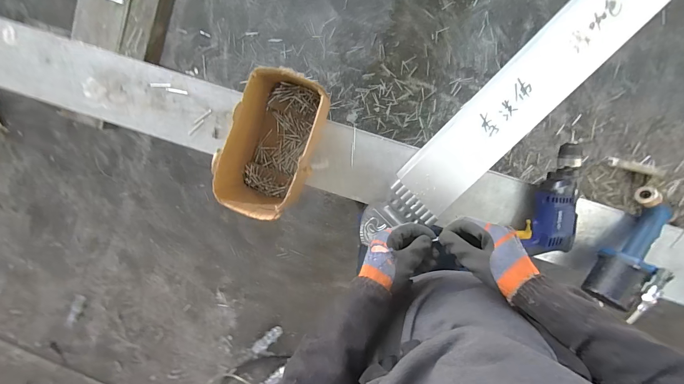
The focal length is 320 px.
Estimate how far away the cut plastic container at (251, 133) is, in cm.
62.9
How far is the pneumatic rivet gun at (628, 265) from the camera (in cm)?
63.7
